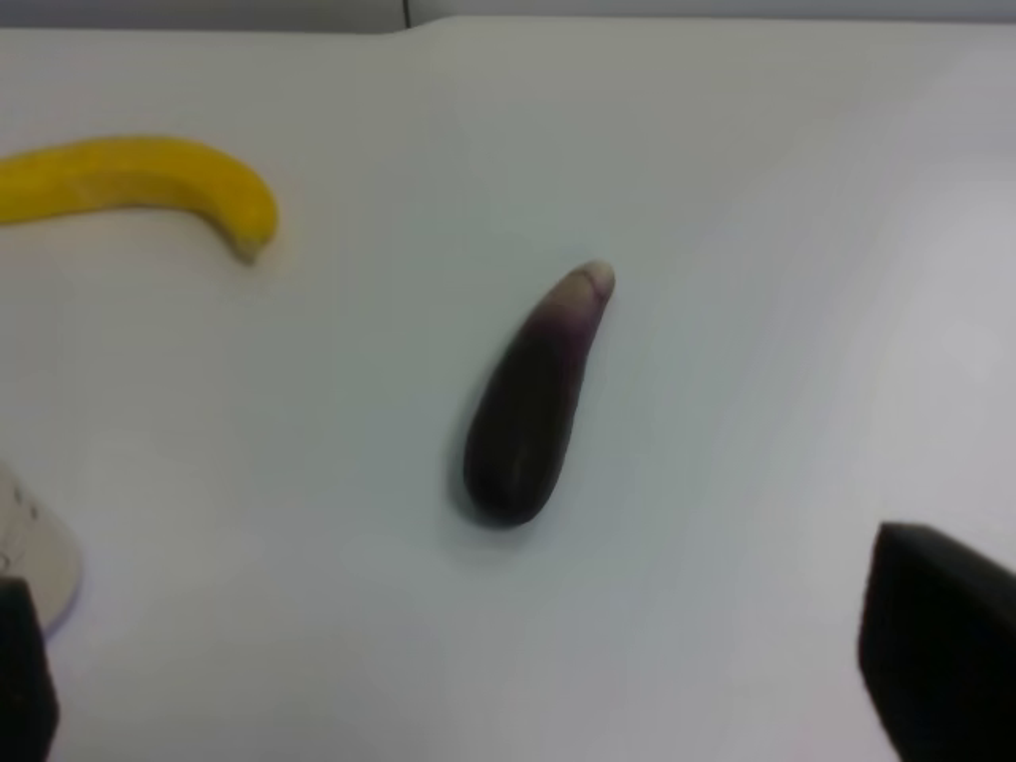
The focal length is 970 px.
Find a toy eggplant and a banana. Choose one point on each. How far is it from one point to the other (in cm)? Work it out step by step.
Toy eggplant: at (531, 404), depth ≈ 41.0 cm
Banana: at (143, 180), depth ≈ 50.8 cm
Difference across the image ≈ 23.0 cm
Depth difference = 50.8 - 41.0 = 9.8 cm
Straight-line distance = √(difference across the image² + depth difference²) = √(23.0² + 9.8²) = 25.0 cm
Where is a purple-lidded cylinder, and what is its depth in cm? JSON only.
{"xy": [32, 554], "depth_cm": 35.3}
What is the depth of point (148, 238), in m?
0.506
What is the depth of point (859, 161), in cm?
54.0
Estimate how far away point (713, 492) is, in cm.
42.1
